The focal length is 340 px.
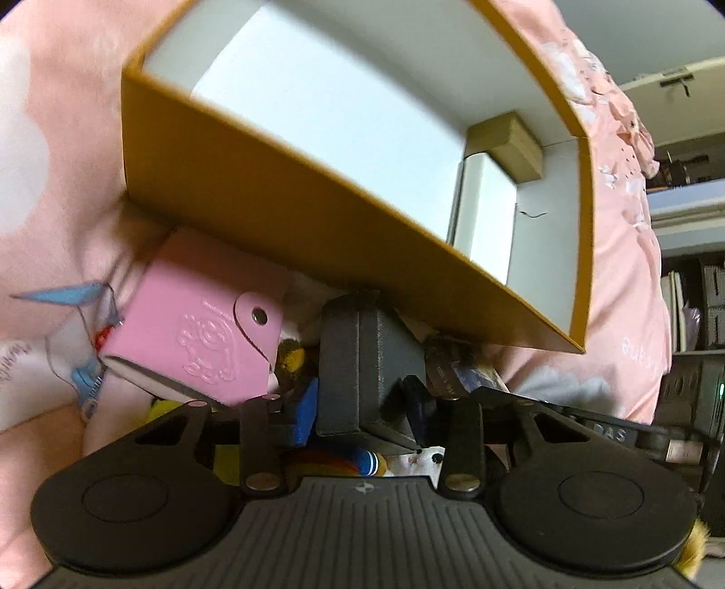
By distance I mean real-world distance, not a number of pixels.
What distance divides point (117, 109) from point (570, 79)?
0.74 meters

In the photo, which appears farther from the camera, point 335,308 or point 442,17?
point 442,17

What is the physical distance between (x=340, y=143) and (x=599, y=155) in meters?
0.66

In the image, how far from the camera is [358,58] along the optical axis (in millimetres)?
227

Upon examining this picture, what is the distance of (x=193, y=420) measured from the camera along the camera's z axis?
3.08 inches

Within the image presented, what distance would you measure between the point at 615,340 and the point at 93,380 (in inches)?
15.40

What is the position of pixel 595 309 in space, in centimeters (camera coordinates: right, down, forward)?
(22.2, 0.6, 27.0)

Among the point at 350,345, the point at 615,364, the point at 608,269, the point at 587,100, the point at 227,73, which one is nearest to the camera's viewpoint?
the point at 350,345

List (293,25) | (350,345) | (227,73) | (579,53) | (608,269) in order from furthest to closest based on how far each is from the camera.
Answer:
1. (579,53)
2. (608,269)
3. (293,25)
4. (227,73)
5. (350,345)

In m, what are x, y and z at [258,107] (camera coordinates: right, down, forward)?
(-0.068, -0.125, 0.182)

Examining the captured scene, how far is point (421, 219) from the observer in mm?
263

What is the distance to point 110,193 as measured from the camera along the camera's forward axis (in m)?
0.10

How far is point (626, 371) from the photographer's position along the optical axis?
0.829ft

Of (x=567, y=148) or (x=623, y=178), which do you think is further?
(x=623, y=178)

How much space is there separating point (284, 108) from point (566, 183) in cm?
25.9

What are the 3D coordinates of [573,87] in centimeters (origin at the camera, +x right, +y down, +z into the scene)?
(42.7, -43.8, 48.3)

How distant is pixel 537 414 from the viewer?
3.22 inches

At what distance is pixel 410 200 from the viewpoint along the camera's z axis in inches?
10.10

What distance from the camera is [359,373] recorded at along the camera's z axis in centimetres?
13.4

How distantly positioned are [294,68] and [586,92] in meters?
0.72

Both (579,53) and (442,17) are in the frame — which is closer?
(442,17)

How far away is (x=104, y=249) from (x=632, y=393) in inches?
16.53

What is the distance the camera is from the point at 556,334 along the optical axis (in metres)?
0.19
